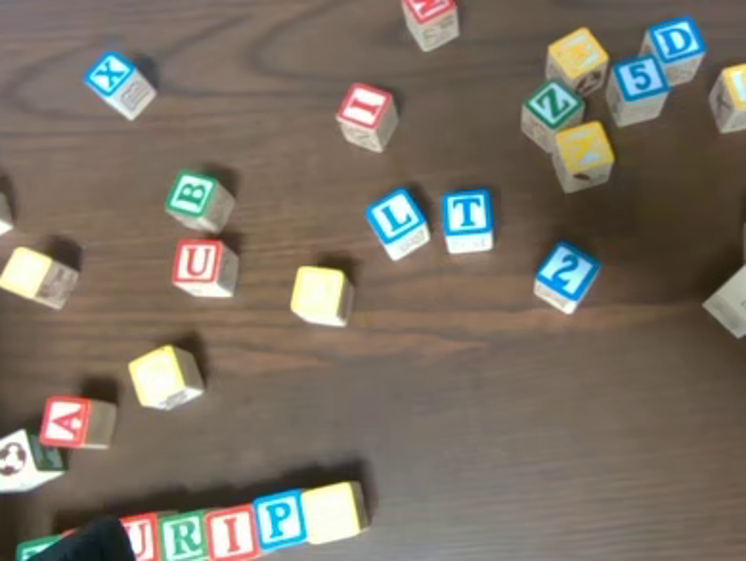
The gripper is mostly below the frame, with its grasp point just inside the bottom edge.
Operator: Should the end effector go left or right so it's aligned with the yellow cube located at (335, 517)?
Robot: left
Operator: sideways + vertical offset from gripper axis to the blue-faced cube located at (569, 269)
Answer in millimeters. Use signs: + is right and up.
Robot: 80, -51
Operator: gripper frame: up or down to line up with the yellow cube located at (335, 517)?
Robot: down
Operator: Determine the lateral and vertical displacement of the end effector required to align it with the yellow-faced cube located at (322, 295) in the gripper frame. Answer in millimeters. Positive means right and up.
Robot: -72, -70
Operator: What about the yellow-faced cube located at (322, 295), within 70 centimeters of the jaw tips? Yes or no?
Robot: yes
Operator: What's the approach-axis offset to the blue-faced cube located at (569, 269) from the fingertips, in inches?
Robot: 11.3
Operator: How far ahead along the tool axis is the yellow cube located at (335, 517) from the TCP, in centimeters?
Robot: 21.0
